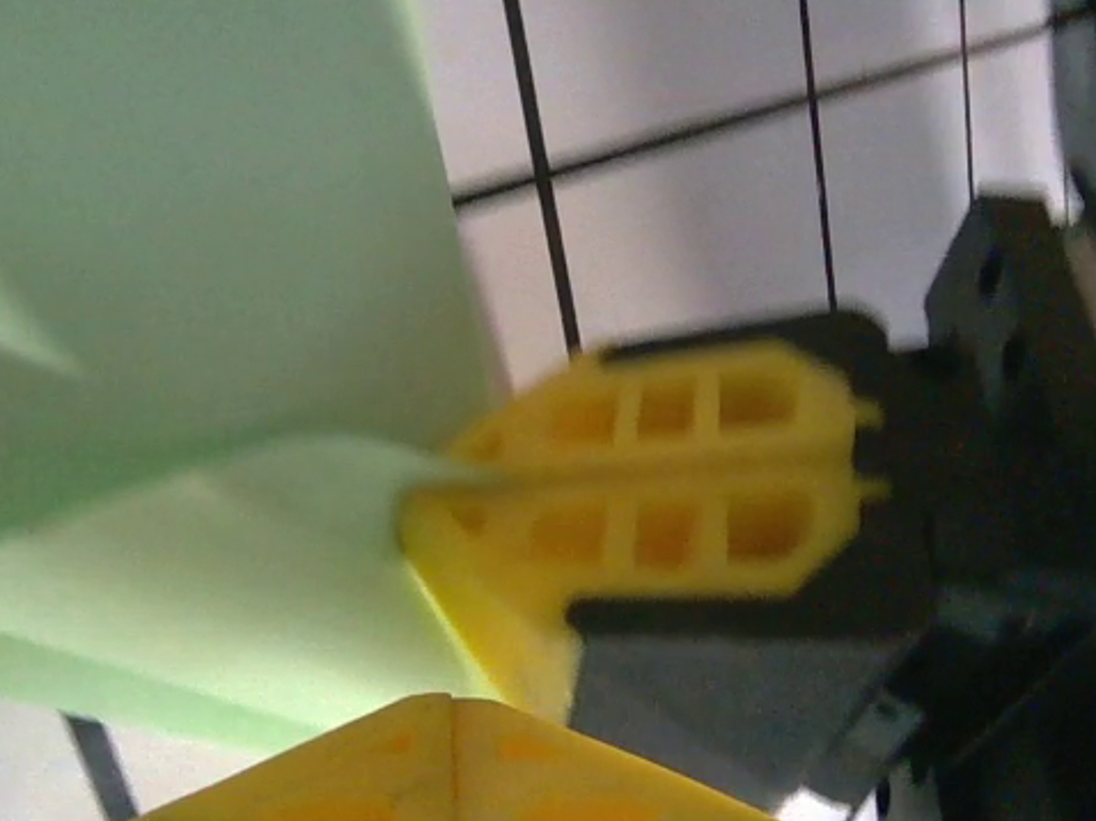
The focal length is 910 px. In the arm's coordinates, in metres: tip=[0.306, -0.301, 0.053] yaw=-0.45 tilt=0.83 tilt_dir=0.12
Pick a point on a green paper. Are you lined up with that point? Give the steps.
Green paper: at (79, 244)
Going straight down, the gripper lands at: (239, 654)
Gap right in the picture ~ -0.021 m
Gap up in the picture ~ 0.053 m
Picture right, in the arm's axes = (cos(yaw), sin(yaw)) = (cos(-0.45), sin(-0.45)) = (0.900, -0.435)
Picture up, in the arm's axes = (-sin(yaw), cos(yaw)) = (0.435, 0.900)
Move = gap right * picture right + gap up * picture up = -0.021 * (0.900, -0.435) + 0.053 * (0.435, 0.900) = (0.004, 0.057) m
Target = tip + move = (0.306, -0.301) + (0.004, 0.057) = (0.310, -0.244) m
Distance to move = sqrt(0.004**2 + 0.057**2) = 0.057 m
Lined up (within 0.02 m)? 0.057 >= 0.02, so no
